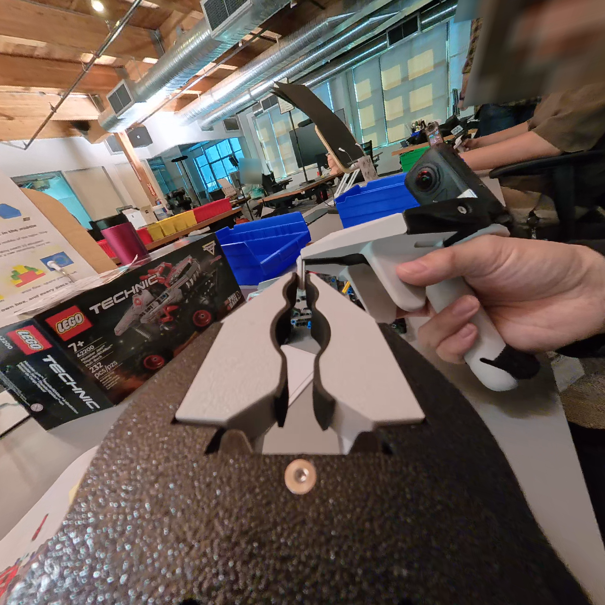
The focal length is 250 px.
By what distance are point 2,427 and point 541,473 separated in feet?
1.96

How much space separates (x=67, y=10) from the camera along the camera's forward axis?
3282 millimetres

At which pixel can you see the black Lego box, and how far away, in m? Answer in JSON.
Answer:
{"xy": [130, 320], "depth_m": 0.338}

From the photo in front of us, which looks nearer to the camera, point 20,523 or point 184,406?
point 184,406

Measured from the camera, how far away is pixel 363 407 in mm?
67

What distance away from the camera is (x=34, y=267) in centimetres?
37.3

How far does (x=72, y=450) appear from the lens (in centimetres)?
28.0

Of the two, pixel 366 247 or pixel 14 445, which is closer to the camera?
pixel 366 247

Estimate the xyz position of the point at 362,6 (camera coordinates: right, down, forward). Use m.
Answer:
(0.974, -4.775, 4.098)

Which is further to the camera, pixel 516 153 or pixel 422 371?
pixel 516 153

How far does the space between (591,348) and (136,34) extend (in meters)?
6.31

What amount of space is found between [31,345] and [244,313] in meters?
0.33

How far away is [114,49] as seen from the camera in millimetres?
3768

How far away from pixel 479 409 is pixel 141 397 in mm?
224

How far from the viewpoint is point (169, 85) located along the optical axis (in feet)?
13.42

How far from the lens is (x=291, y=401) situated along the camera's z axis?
24.8 cm

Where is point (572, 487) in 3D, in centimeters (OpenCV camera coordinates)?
(15.0, 10.2, 14.1)

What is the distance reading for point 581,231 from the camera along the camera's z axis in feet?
2.70

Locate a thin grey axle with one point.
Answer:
(301, 272)
